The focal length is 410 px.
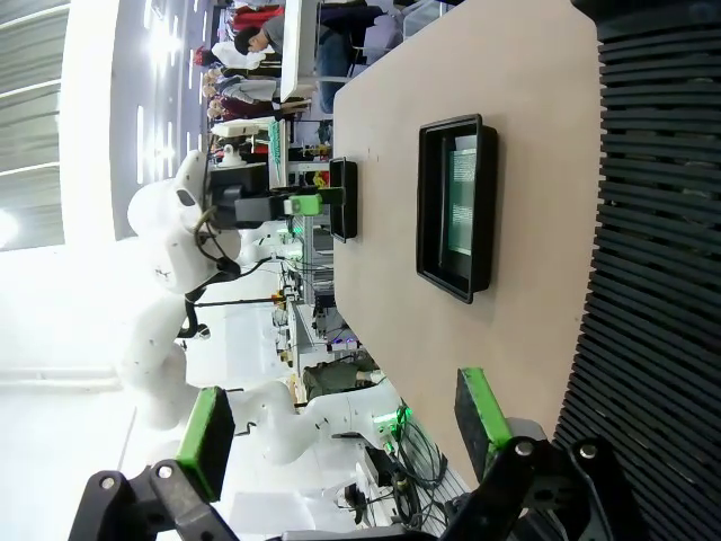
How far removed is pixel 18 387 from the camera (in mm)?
3553

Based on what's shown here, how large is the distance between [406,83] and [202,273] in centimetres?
42.1

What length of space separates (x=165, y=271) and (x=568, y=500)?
0.573 metres

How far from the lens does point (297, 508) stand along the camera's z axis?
122.3 cm

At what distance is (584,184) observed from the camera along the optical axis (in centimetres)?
27.9

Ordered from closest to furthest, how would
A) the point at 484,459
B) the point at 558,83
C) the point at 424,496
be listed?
the point at 484,459
the point at 558,83
the point at 424,496

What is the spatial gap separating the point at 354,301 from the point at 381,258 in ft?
0.762

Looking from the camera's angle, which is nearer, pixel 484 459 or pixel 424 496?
pixel 484 459

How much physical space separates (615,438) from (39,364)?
5.353 metres

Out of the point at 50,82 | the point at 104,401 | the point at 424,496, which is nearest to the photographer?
the point at 424,496

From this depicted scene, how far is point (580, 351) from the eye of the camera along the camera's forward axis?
273 millimetres

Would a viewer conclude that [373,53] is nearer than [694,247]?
No

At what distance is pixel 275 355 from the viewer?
2735mm

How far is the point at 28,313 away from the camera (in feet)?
11.565

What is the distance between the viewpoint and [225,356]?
2.669 metres

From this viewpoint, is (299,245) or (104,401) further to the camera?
(104,401)

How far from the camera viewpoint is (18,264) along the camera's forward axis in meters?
3.364

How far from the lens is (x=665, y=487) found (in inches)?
7.40

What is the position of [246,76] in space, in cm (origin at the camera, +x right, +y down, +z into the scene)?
(-153.5, -266.1, 472.8)

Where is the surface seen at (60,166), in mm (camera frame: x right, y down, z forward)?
(-3156, -1179, 3295)

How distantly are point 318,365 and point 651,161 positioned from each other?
120.64 inches

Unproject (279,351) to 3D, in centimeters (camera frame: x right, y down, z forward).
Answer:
(-56.5, 48.4, 269.0)

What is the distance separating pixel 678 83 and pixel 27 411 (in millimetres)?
5166
